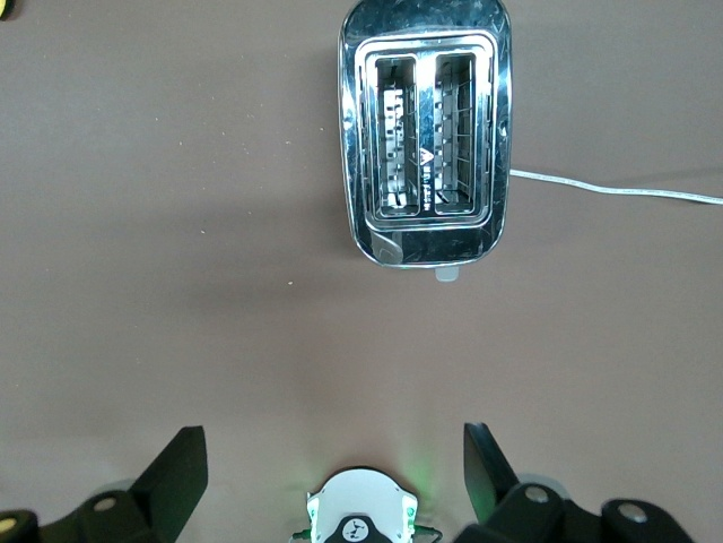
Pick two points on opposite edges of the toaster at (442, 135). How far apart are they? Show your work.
Actual span ≈ 15.4 cm
Edges: (340, 135), (511, 135)
Span in the image = 511 − 340 = 171 px
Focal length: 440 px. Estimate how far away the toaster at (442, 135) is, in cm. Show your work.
Distance = focal length × actual span ÷ span in the image = 440 × 15.4 ÷ 171 = 39.6 cm
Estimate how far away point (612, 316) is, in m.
0.630
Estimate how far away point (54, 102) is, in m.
0.568
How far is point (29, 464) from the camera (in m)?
0.749
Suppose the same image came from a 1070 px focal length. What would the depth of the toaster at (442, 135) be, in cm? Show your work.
Distance = focal length × actual span ÷ span in the image = 1070 × 15.4 ÷ 171 = 96.4 cm
